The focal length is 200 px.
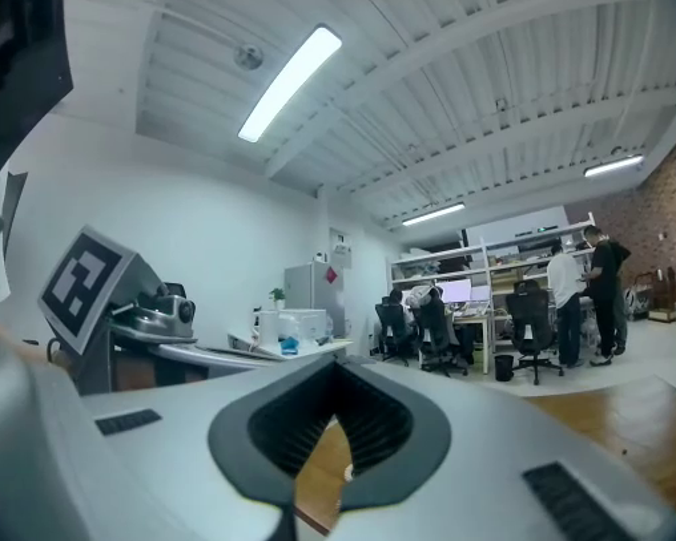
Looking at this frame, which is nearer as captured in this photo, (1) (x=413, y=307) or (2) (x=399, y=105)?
(2) (x=399, y=105)

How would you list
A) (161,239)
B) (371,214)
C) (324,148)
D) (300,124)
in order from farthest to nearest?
(371,214) → (324,148) → (300,124) → (161,239)

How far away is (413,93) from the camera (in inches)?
55.61

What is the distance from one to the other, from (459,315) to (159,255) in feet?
11.675

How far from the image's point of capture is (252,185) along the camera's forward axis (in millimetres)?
2287

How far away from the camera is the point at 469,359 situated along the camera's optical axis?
6.831 ft

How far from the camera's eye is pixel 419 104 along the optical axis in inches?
60.14

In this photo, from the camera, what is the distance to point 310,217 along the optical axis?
2.933 metres

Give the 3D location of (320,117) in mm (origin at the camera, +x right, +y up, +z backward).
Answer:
(-173, 1484, -1635)

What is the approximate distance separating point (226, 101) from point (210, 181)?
88.6cm

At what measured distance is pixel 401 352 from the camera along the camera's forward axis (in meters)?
3.142

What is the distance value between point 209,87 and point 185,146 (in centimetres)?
81.8

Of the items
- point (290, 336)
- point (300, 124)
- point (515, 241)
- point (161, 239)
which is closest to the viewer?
point (290, 336)

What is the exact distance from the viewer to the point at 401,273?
4.266 meters

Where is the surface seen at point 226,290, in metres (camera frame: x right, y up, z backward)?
(-1.164, -0.221, -1.945)

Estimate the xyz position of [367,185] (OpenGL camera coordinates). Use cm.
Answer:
(48.9, 137.5, -305.0)

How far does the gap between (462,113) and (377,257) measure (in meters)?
2.766

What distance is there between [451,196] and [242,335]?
3969 mm

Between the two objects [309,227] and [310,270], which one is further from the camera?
[309,227]

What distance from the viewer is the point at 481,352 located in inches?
97.57

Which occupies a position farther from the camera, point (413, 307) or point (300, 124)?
point (413, 307)

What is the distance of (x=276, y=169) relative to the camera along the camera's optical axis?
2.236m

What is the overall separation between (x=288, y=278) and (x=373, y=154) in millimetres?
1918
